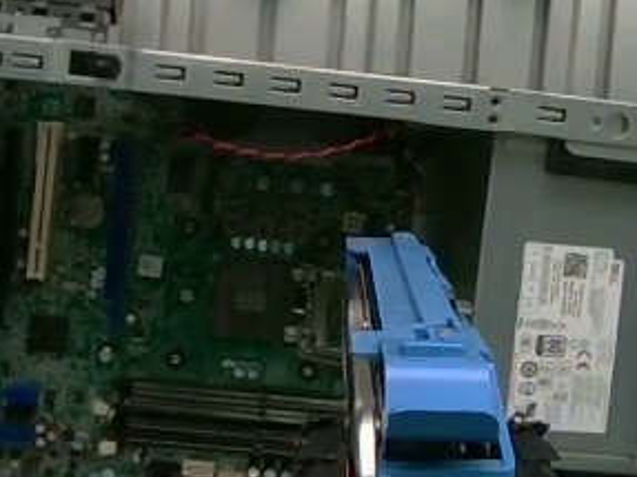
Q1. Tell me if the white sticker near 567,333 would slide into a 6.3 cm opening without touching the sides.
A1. yes

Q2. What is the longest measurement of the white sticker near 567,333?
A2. approximately 7.7 cm

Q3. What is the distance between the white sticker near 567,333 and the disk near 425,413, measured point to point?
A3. approximately 24.3 cm

